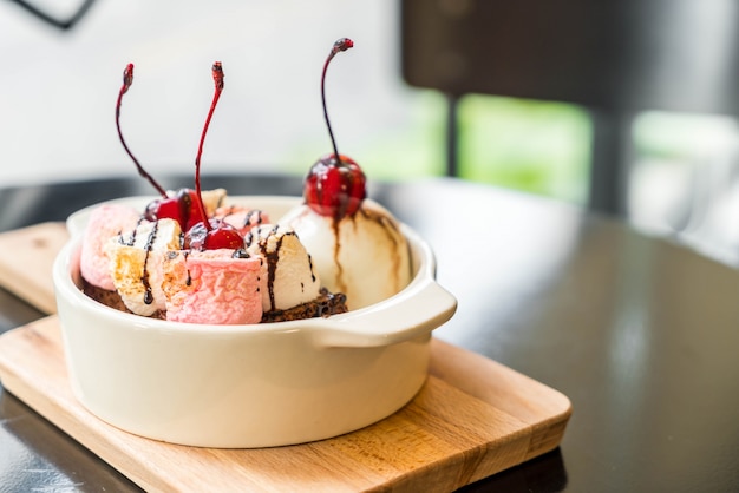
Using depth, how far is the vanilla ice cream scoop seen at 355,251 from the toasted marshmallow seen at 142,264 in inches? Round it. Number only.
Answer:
4
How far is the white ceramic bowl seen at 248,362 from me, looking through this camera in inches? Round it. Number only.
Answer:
20
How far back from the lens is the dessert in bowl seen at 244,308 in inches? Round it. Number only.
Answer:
21
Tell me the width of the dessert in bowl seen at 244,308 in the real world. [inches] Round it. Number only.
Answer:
5
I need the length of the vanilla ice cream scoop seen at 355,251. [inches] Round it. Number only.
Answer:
2
